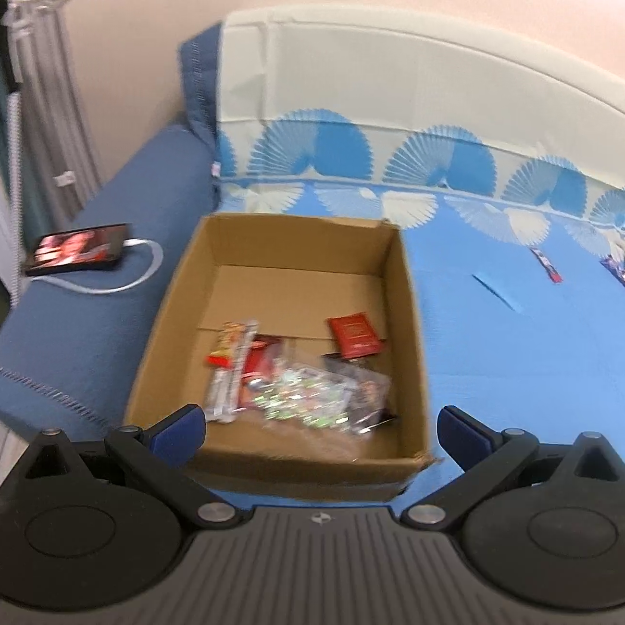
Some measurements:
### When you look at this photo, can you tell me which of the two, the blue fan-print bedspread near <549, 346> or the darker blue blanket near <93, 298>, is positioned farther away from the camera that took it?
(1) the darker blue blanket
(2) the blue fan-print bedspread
2

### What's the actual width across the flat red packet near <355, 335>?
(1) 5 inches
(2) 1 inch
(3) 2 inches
3

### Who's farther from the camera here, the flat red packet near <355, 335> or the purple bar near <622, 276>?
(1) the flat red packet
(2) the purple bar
2

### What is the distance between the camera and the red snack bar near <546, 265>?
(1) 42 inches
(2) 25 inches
2

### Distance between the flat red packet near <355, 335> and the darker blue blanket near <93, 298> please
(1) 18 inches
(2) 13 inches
2

